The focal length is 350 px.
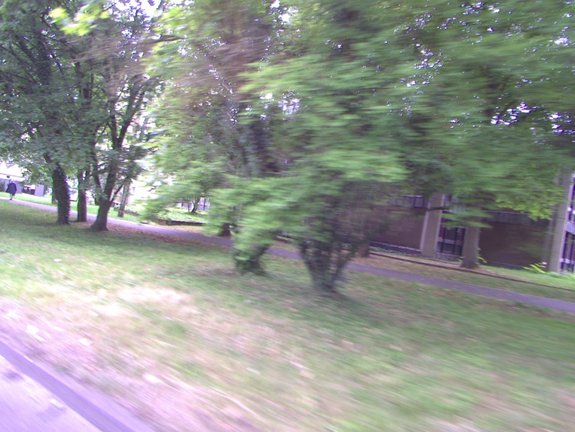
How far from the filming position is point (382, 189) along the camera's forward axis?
4281 mm

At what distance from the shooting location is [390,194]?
4.27 metres

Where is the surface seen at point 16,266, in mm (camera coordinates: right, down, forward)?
(-4824, 873, 6458)

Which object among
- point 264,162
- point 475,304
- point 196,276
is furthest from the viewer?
point 475,304

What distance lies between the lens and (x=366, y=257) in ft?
55.5

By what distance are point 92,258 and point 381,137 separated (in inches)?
294

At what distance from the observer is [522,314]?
8.07 meters

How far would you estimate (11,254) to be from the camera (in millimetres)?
7583

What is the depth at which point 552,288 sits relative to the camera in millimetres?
13141

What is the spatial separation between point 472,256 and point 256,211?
15177 millimetres

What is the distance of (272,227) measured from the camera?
396cm

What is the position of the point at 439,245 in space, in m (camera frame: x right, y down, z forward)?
(9.60, 1.79, 21.99)

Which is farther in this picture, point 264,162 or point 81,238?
point 81,238

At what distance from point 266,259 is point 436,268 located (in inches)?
385

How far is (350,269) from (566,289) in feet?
30.2

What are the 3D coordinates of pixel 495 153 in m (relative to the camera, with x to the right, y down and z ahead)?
(2.70, -0.78, 4.53)

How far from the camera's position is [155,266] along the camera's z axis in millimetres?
8074

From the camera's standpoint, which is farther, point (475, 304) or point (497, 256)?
point (497, 256)

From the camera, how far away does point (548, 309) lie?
28.1 ft

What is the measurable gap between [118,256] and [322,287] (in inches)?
209

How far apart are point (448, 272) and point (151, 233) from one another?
13349mm

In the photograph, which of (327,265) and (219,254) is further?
(219,254)

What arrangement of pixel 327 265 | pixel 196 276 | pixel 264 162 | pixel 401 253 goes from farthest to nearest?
1. pixel 401 253
2. pixel 196 276
3. pixel 327 265
4. pixel 264 162
